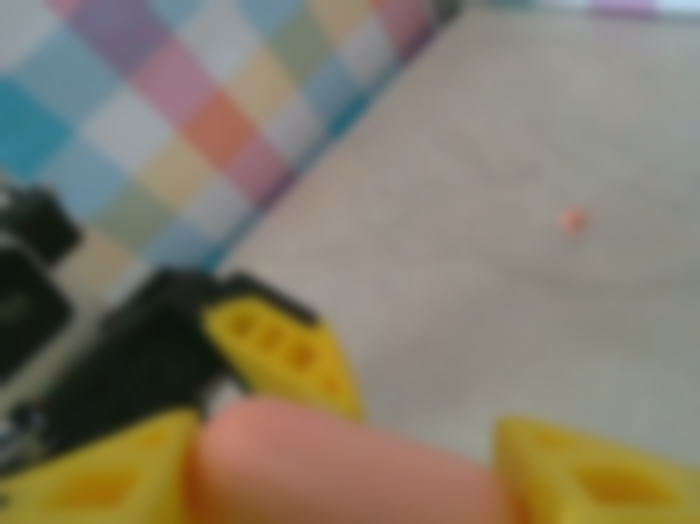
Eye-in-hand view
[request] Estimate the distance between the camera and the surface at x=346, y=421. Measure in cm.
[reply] 8.0 centimeters
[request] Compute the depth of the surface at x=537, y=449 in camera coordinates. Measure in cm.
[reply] 7.5 centimeters
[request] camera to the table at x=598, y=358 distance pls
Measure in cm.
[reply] 38.7 centimeters
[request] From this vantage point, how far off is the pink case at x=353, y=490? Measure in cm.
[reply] 7.0 centimeters
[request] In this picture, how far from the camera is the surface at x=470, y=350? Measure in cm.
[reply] 44.6 centimeters
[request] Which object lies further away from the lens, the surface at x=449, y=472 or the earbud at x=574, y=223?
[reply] The earbud at x=574, y=223
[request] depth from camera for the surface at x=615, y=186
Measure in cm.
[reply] 46.1 centimeters
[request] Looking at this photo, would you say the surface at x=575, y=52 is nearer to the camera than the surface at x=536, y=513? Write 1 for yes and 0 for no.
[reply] 0
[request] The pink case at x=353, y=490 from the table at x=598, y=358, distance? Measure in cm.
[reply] 37.8 centimeters
